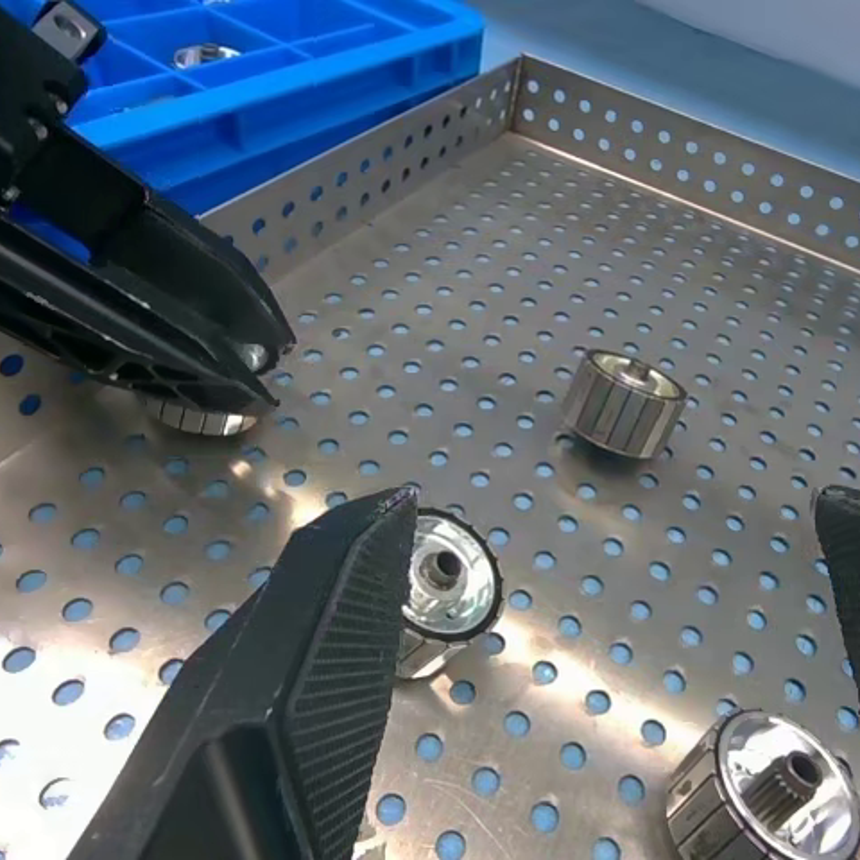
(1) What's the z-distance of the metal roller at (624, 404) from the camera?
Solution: Roughly 0.224 m from the viewpoint.
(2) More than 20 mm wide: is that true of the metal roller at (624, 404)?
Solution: yep
